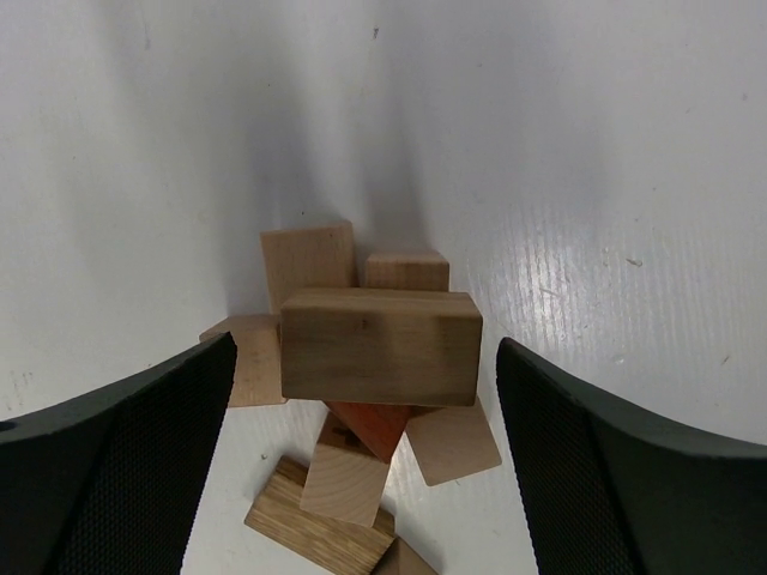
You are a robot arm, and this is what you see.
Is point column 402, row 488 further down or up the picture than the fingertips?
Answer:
down
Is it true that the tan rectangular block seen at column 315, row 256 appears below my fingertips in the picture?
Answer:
no
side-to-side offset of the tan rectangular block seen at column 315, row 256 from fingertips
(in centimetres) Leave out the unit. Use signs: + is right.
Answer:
-1.7
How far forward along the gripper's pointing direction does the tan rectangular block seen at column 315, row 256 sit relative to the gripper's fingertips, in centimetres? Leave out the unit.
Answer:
3.1
